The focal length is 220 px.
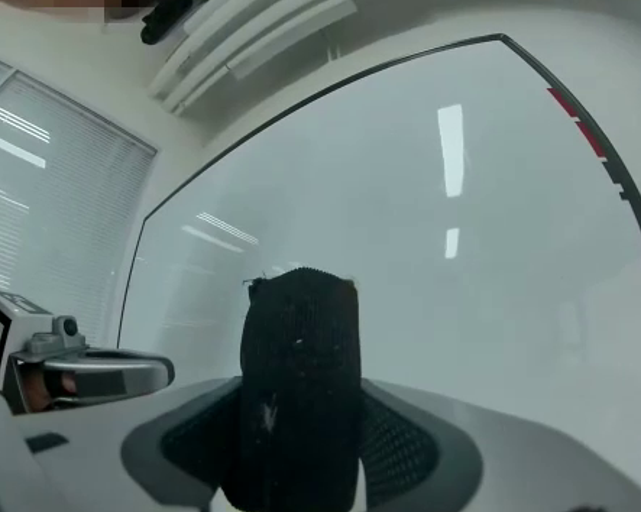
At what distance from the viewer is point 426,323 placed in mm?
188

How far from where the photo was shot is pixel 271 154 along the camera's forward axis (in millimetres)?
395

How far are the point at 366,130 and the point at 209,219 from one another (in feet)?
1.16

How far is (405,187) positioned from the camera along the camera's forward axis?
24.1 cm

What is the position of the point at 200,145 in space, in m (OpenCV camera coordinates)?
(-0.892, -0.864, 1.436)

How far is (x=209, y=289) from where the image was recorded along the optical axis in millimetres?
360

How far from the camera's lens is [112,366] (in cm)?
10.4

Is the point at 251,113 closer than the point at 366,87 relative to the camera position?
No

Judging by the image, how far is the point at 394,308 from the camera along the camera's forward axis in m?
0.21

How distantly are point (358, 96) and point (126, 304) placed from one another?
37.21 inches

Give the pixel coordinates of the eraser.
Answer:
(297,381)

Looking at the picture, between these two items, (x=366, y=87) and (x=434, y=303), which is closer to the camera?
(x=434, y=303)

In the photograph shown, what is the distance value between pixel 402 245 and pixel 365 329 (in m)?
0.09

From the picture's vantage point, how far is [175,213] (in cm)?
56.3

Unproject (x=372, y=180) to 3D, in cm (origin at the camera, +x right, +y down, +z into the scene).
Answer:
(6.5, -9.5, 26.6)

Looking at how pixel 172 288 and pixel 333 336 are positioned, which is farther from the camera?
pixel 172 288

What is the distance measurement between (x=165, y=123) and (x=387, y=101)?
1.64 meters

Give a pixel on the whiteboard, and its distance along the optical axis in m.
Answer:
(440,250), 0.202 m

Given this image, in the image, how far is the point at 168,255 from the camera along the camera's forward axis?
50.3cm
